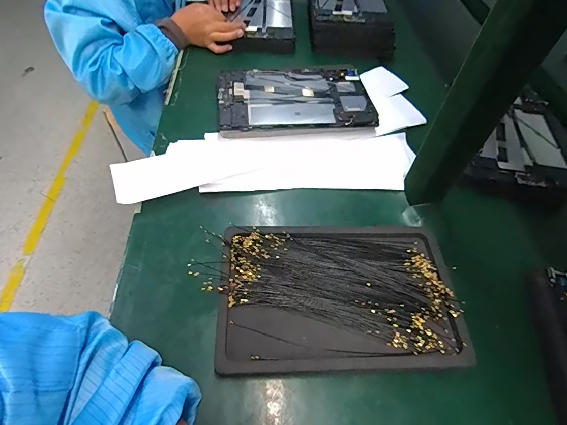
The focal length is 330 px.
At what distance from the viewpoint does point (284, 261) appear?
0.362m

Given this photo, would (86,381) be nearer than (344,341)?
Yes

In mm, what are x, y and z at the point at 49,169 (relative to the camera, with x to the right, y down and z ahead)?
(-1009, -187, 1421)

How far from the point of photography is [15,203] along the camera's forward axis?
1315 mm

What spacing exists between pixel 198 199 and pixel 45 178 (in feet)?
4.397

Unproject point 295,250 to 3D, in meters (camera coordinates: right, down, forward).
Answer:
(0.013, 0.043, 0.370)

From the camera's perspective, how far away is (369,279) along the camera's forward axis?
1.165 feet

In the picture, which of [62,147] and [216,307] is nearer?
[216,307]

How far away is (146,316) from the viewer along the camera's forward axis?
0.339 meters

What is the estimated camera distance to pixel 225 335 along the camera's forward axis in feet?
1.045

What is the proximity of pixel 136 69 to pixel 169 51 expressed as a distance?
0.228ft

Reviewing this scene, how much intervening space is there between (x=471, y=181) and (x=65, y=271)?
1.332m

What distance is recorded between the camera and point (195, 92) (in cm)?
56.5

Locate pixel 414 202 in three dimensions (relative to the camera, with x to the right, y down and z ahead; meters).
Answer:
(0.171, -0.013, 0.429)

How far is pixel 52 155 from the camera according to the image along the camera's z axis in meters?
1.464

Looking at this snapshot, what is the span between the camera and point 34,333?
21.2 cm

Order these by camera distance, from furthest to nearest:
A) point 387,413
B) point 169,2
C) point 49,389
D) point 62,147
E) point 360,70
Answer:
point 62,147, point 169,2, point 360,70, point 387,413, point 49,389

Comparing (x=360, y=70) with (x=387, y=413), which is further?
(x=360, y=70)

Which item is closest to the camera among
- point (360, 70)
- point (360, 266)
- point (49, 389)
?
point (49, 389)

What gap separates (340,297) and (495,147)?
35.1 centimetres

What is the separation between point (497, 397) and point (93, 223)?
1.371 meters

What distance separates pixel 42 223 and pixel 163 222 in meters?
1.175

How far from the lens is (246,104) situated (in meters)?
0.506
